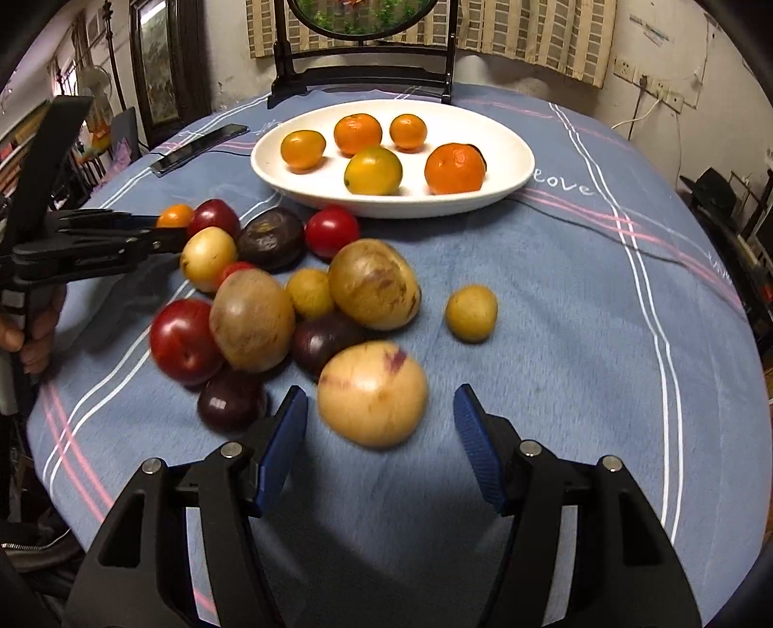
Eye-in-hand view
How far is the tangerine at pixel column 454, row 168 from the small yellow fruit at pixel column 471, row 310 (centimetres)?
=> about 10.8 cm
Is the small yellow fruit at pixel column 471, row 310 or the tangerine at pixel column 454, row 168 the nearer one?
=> the small yellow fruit
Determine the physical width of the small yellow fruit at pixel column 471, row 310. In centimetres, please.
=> about 2.5 cm
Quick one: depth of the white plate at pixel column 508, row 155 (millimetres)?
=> about 233 mm
